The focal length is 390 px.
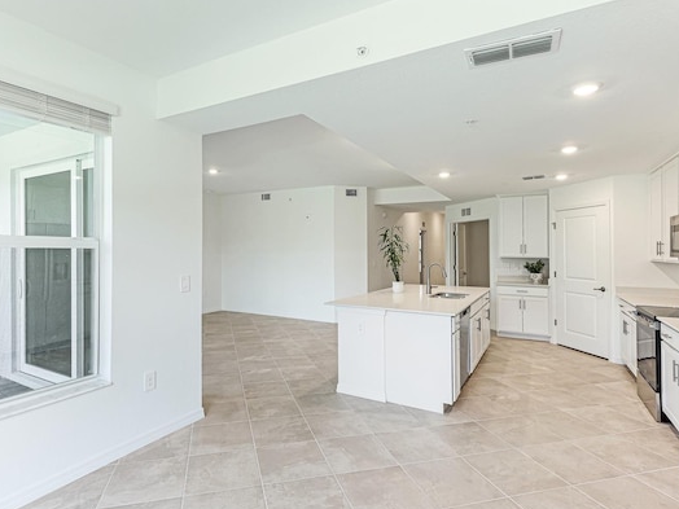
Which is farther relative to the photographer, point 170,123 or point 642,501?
point 170,123

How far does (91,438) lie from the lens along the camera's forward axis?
7.54 feet

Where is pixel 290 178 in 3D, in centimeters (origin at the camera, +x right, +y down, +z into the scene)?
(-84, -129, 651)

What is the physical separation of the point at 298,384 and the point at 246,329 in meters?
2.84

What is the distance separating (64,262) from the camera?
2.31 m

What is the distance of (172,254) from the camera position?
2.82 m

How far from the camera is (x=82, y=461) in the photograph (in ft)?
7.35

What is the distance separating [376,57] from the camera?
1946 mm

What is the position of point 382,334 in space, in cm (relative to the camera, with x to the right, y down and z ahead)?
(38, 73, 357)

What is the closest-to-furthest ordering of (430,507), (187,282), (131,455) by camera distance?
(430,507) → (131,455) → (187,282)

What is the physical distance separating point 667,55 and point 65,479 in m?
3.91

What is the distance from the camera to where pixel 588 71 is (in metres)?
2.15

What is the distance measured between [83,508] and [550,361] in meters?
4.88

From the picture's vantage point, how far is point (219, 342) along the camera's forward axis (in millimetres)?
5671

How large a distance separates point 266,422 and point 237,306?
5426 mm

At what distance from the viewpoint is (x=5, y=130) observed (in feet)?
6.71

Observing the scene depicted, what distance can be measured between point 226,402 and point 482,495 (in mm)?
2189

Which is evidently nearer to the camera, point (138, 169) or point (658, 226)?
point (138, 169)

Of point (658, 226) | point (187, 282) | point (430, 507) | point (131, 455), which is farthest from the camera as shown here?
point (658, 226)

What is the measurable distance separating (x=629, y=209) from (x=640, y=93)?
9.80 feet

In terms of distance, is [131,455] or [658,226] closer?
[131,455]

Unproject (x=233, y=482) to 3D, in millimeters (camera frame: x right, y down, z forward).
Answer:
(-621, 1330, 2237)

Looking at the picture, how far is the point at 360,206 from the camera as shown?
7.40 meters
